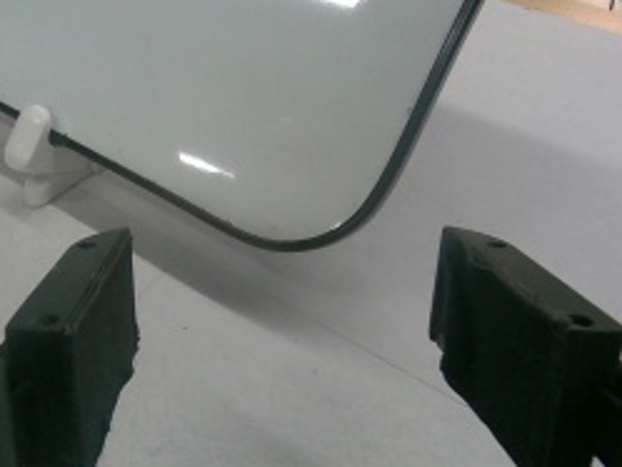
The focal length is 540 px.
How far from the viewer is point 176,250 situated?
18.2 centimetres

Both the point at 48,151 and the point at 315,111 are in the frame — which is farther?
the point at 48,151

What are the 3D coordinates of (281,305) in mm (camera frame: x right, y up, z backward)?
(-10, -23, -174)

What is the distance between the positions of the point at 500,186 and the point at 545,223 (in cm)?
2.4

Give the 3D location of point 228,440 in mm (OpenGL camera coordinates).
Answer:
(-22, -54, -140)

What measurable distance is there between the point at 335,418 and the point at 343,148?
7.4 cm

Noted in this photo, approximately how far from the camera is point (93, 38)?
6.58 inches

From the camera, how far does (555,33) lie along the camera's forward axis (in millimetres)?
349

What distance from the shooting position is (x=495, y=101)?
284mm

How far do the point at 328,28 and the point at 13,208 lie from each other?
12.5cm

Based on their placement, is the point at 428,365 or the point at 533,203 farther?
the point at 533,203

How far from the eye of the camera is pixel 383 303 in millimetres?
182

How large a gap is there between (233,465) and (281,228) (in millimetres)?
64

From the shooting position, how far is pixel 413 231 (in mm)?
208

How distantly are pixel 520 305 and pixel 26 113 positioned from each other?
0.526 ft

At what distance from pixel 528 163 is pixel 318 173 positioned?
13.6cm

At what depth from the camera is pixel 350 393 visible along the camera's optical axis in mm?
157

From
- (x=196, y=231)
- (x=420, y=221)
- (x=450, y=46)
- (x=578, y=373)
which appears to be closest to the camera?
(x=578, y=373)

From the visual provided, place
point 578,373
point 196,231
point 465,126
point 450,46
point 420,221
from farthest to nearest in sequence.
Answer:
point 465,126
point 420,221
point 196,231
point 450,46
point 578,373

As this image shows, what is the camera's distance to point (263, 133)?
0.154 meters

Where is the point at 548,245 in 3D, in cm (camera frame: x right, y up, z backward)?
(8.7, -0.5, -21.5)

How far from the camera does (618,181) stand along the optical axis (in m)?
0.251
